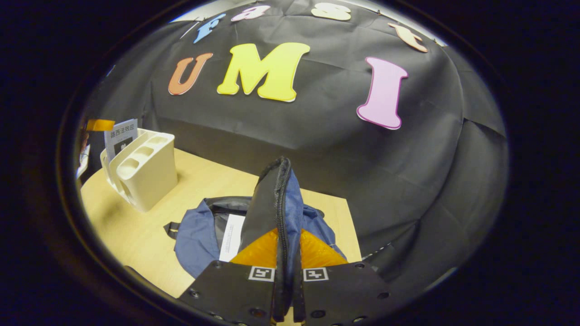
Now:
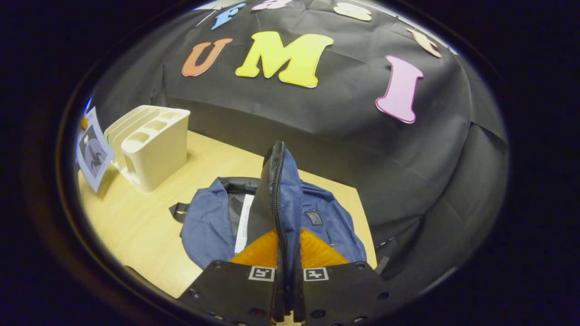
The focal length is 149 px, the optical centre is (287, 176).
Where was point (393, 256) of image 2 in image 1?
[391, 260]
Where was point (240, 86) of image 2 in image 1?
[222, 104]
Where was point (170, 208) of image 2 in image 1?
[164, 226]
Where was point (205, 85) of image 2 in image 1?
[191, 104]
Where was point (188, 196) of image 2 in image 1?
[179, 216]
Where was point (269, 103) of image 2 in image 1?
[250, 121]
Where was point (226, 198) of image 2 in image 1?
[212, 218]
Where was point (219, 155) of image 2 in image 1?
[208, 174]
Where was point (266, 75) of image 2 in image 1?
[246, 91]
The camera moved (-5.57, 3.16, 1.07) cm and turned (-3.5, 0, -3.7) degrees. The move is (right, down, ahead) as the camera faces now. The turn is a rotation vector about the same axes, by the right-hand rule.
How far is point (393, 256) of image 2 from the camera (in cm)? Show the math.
Same point in image 1: (391, 260)
Lens distortion: too large to triangulate
Depth by eye ≈ 51.9 cm
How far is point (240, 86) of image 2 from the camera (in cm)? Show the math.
Same point in image 1: (222, 104)
Lens distortion: too large to triangulate
Depth by eye ≈ 49.7 cm
